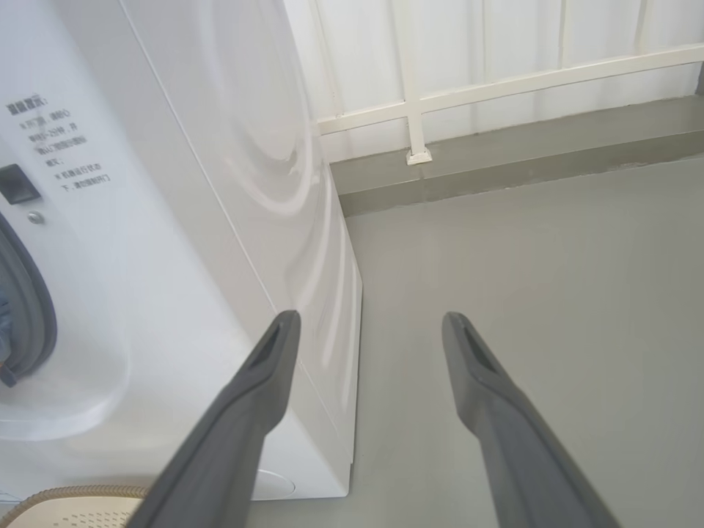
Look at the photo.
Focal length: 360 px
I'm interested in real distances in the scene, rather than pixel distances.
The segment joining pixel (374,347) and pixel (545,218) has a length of 536 mm.
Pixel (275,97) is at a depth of 416 mm.
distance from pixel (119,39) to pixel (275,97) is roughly 247 mm
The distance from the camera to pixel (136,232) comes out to 209 mm.
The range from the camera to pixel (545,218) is 860 mm.
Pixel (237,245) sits 269 mm from the camera.
